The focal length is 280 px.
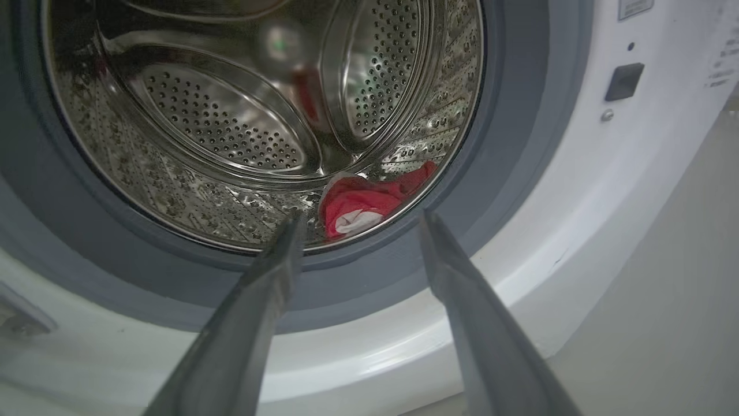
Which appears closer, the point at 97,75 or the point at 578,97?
the point at 578,97

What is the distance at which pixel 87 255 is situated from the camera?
0.16m

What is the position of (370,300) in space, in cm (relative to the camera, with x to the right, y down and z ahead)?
(0.1, 8.9, 24.8)

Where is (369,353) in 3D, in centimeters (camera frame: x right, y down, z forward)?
(0.0, 16.2, 29.5)

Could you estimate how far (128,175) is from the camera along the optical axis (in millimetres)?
372

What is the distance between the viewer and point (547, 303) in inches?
11.74

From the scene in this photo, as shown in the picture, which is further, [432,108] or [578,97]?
[432,108]

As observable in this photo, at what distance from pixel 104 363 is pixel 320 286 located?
6.81 inches

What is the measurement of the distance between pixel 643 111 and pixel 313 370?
1.163ft

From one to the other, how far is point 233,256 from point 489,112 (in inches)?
10.38

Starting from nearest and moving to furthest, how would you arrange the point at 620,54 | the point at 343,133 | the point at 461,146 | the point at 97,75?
the point at 620,54 < the point at 461,146 < the point at 97,75 < the point at 343,133

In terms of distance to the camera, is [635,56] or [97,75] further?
[97,75]

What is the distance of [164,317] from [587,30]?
0.32m

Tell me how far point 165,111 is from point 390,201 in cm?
41.7

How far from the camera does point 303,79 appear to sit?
52.5 cm

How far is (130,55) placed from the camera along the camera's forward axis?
1.341 feet

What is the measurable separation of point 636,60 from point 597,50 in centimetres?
3.5

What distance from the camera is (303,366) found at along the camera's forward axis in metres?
0.28

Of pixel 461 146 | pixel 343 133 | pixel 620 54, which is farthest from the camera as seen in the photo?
pixel 343 133

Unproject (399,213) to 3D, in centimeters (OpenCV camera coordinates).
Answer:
(3.3, 1.6, 30.6)

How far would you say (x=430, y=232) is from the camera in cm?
9.4

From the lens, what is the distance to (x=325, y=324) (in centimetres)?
24.9

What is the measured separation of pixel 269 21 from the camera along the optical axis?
458mm
